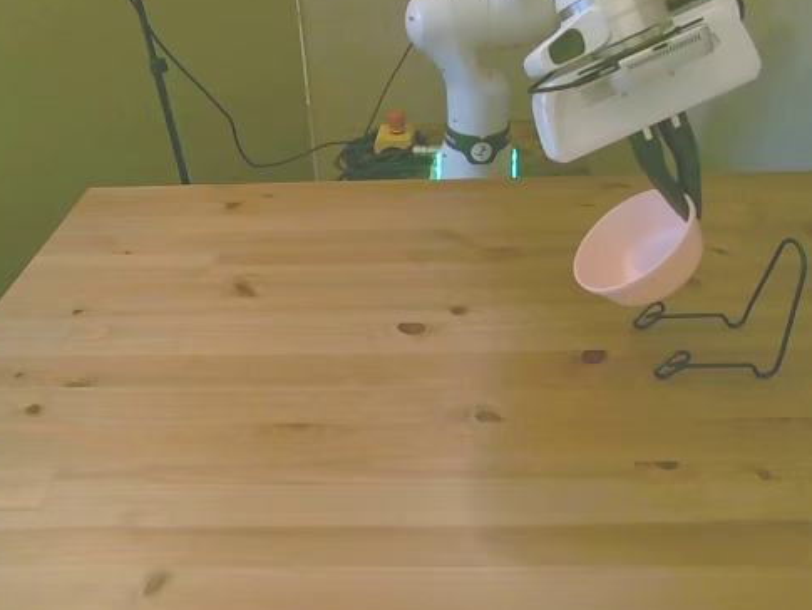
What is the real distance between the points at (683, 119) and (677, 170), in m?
0.045
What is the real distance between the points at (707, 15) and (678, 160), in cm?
12.5
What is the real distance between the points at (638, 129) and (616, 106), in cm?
3.2
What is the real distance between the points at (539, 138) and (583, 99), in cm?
5.0
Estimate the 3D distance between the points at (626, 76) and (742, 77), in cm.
9.9
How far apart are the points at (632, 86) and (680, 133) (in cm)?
6.3
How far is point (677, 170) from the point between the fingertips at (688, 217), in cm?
4.7
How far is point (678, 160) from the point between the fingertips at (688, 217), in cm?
5.7
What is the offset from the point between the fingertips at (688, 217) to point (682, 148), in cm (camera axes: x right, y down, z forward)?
-1.5, -6.1, -2.0
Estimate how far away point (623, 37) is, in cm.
55.2
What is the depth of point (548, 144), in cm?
58.8
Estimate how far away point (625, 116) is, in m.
0.584
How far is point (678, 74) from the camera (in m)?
0.578
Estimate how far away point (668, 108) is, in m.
0.582
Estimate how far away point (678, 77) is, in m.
0.578
